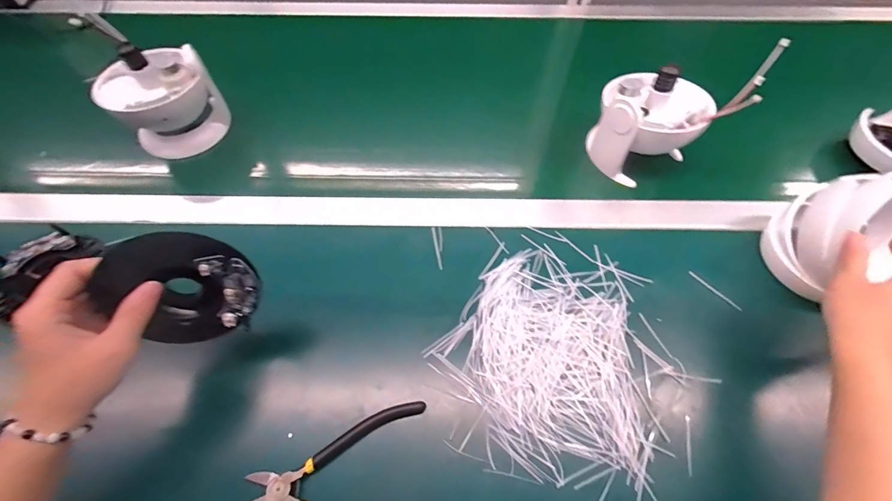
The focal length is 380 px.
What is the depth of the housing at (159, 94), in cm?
49.1
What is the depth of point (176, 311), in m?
0.28
